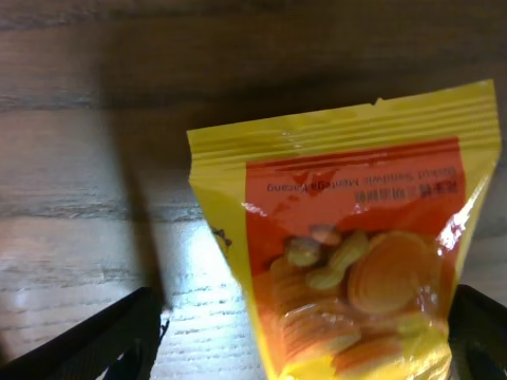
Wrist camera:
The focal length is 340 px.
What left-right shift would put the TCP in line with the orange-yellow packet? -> right 0.9 cm
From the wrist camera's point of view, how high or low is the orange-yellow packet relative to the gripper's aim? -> up 4.1 cm
